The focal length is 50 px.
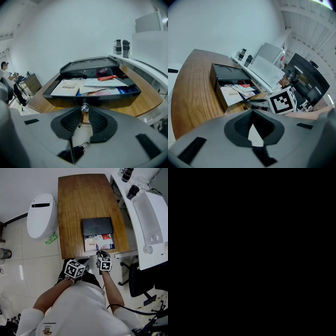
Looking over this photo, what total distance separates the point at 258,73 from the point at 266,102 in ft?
1.835

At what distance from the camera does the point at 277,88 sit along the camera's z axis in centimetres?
53.9

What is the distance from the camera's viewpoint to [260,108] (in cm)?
16.7

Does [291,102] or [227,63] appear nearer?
[291,102]

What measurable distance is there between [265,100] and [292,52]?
4.184 meters

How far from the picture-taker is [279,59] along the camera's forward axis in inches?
40.86

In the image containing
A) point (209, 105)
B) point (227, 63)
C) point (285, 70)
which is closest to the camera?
point (209, 105)

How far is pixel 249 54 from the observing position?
3.814 ft

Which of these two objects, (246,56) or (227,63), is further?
(246,56)

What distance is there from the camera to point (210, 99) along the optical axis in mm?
161

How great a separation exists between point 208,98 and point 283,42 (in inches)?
91.40

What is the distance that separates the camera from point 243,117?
7.0 cm

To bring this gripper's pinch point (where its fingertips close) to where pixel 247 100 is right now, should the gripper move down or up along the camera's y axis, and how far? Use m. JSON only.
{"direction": "down", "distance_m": 0.028}

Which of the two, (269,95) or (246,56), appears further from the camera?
(246,56)

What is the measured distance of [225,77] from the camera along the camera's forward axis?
8.30 inches

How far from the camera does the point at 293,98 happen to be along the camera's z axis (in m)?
0.113

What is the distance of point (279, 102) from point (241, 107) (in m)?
0.171

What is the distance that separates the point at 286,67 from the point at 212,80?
137.9cm

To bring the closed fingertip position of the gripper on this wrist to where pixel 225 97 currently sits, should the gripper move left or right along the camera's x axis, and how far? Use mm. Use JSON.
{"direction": "left", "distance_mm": 109}

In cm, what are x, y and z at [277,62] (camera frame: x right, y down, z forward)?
(64.6, -53.4, 111.8)

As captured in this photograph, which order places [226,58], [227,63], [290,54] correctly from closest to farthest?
[227,63] < [226,58] < [290,54]

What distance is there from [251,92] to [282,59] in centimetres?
137.1

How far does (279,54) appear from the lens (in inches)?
36.53

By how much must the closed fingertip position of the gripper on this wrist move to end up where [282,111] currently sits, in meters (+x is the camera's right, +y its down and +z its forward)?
(0.076, 0.019, 0.002)

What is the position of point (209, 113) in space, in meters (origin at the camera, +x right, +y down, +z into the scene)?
(-0.146, 0.100, 0.122)

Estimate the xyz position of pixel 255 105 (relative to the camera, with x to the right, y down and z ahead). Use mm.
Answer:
(13, 83, 182)

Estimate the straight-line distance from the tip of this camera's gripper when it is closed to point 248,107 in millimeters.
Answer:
117
